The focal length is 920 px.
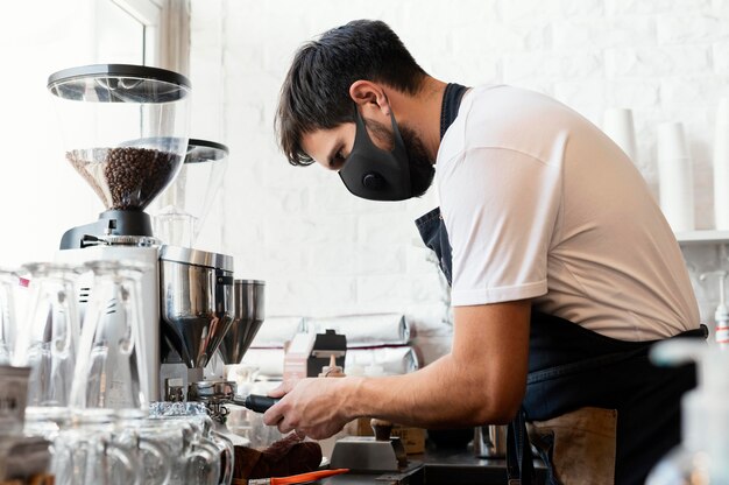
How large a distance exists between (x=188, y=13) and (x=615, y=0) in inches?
61.4

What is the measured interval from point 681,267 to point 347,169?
0.64 m

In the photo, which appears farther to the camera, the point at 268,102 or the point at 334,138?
the point at 268,102

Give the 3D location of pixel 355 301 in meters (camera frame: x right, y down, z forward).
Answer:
(-0.03, 0.21, 3.22)

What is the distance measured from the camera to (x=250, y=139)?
3.39 metres

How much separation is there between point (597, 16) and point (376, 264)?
1141 mm

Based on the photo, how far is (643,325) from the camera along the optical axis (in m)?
1.47

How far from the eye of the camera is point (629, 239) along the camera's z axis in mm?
1462

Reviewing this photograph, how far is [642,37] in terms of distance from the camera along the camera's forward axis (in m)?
3.11

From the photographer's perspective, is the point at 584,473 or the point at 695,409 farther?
the point at 584,473

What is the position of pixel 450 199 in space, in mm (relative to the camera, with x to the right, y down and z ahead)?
(133, -66, 1422)

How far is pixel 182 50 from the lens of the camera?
3.46 m

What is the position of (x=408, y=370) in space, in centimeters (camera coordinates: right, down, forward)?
(14, 42, 300)

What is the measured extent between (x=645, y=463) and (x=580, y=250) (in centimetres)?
37

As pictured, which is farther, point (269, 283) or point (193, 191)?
point (269, 283)

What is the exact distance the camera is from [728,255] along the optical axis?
297 cm

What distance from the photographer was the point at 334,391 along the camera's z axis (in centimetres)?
158

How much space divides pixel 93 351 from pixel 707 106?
253 cm

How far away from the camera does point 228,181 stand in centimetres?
338

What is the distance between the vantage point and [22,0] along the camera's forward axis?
2.58 meters

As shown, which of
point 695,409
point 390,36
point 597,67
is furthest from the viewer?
point 597,67

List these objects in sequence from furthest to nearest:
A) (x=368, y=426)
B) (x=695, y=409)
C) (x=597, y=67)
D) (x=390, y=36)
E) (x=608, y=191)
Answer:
(x=597, y=67)
(x=368, y=426)
(x=390, y=36)
(x=608, y=191)
(x=695, y=409)

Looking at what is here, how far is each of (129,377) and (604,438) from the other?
82cm
